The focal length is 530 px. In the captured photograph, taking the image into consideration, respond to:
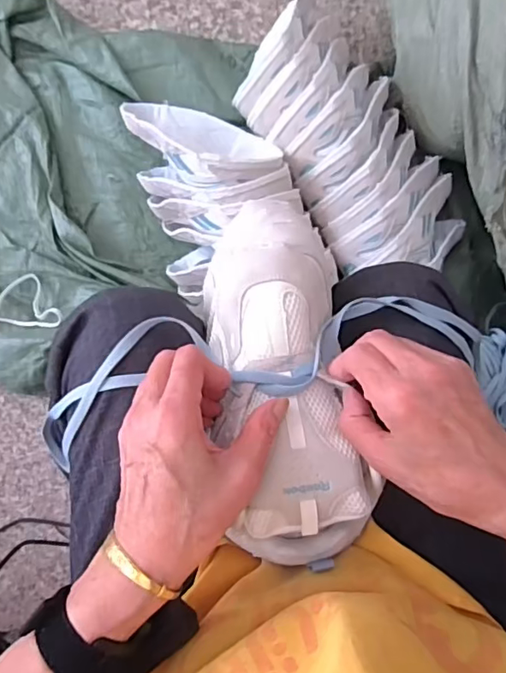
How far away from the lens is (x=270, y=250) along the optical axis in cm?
37.0

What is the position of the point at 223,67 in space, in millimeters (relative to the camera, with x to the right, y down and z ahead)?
(-42, -403, 869)

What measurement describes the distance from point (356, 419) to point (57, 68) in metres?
0.776

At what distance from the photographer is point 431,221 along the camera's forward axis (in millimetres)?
765

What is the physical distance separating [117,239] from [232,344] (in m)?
0.505

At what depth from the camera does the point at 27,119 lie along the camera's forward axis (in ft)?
2.728

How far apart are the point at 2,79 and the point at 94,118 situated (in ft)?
0.446

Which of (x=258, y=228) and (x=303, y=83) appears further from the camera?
(x=303, y=83)

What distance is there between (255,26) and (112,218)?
1.243 ft

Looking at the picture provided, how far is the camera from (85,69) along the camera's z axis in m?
0.846

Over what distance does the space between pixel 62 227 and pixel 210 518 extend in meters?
0.620

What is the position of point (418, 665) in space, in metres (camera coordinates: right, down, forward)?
(0.075, 0.150, 0.222)

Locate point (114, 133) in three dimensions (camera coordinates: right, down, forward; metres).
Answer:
(-0.204, -0.296, 0.851)

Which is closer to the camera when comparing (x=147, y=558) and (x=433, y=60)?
(x=147, y=558)

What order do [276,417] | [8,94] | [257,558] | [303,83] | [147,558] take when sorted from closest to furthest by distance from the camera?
[147,558], [276,417], [257,558], [303,83], [8,94]

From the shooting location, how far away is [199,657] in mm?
317

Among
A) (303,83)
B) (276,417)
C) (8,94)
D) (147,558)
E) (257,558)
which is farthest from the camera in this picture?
(8,94)

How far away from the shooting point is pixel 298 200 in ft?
2.503

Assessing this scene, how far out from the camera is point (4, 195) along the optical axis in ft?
2.699

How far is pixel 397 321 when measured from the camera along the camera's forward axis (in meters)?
0.392

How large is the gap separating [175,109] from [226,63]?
0.142m

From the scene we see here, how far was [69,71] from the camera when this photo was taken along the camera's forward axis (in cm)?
86.3
